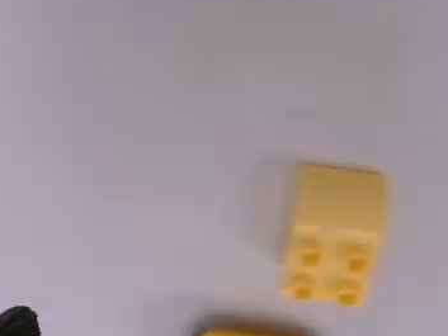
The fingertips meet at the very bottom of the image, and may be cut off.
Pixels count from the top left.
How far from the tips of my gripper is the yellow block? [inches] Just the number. 3.0
